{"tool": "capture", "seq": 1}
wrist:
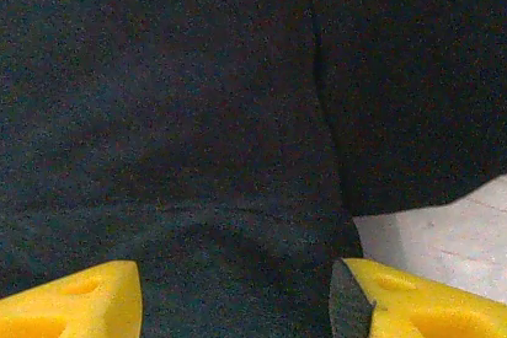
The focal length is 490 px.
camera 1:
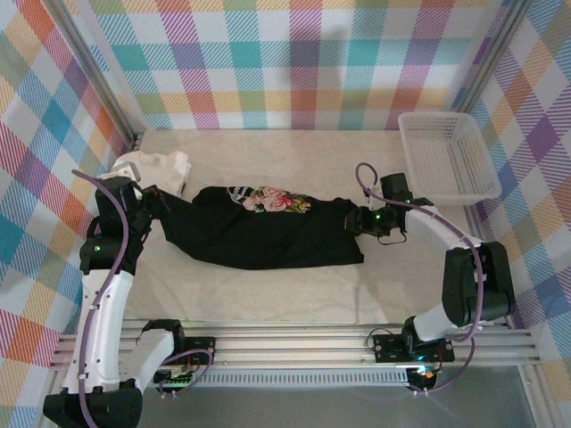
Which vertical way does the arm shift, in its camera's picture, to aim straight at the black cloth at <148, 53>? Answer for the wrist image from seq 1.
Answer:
Up
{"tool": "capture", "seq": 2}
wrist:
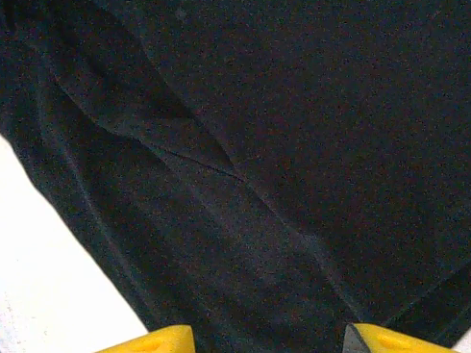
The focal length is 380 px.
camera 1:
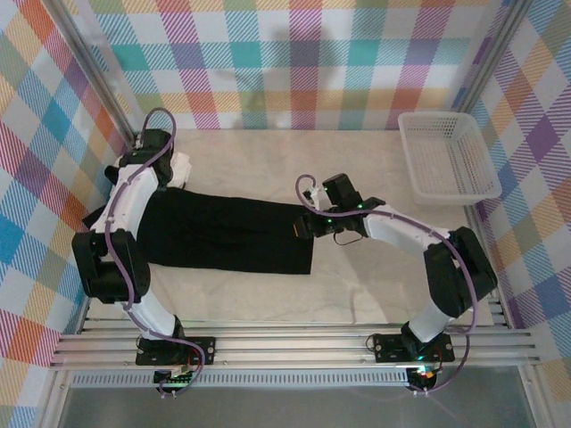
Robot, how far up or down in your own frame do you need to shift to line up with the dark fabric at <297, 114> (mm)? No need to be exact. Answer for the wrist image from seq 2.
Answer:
Up by 27 mm
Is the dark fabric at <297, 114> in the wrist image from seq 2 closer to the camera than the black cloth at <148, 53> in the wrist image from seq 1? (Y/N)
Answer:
N
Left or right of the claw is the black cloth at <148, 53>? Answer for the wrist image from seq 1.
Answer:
Left
